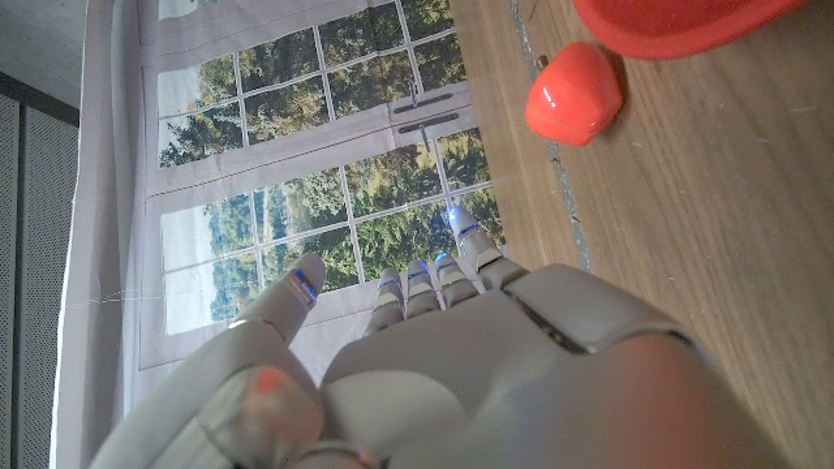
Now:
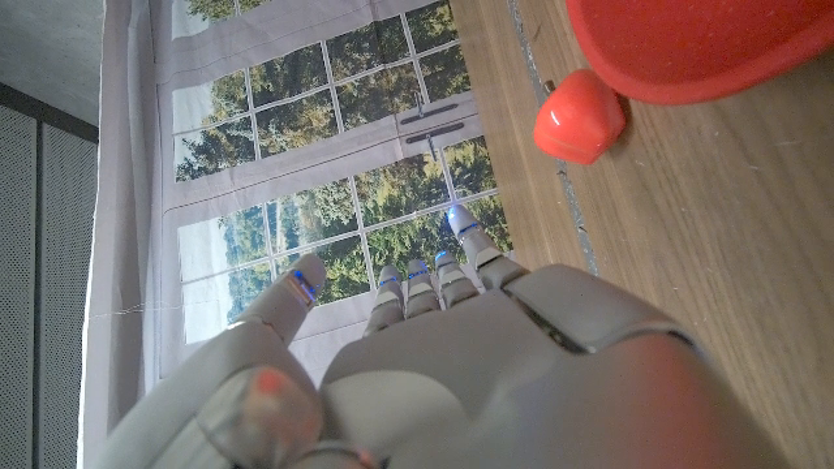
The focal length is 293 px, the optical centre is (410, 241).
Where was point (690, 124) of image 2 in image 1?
[692, 97]
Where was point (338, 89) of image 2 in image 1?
[330, 76]
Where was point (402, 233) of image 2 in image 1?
[392, 225]
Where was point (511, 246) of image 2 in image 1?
[504, 241]
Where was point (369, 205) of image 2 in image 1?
[359, 195]
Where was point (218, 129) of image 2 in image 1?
[205, 114]
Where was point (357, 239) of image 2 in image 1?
[346, 230]
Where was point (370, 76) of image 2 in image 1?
[363, 63]
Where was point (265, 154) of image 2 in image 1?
[253, 141]
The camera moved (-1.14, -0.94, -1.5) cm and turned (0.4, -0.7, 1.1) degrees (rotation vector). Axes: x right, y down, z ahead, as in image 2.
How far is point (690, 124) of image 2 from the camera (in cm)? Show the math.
Same point in image 1: (692, 97)
Lens distortion: small, but non-square pixels can throw off triangulation
Depth by eye ≈ 16.4 cm
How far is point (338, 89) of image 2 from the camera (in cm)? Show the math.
Same point in image 1: (330, 76)
Lens distortion: small, but non-square pixels can throw off triangulation
Depth by eye ≈ 66.4 cm
